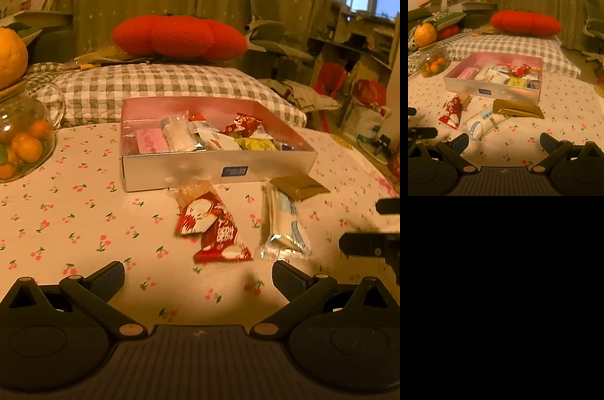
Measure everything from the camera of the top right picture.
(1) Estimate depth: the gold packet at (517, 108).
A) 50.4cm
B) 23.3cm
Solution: B) 23.3cm
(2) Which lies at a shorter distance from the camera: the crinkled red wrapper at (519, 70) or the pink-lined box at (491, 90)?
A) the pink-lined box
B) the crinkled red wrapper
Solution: A) the pink-lined box
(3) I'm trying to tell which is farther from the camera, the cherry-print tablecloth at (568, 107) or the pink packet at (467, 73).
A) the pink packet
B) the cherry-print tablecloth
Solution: A) the pink packet
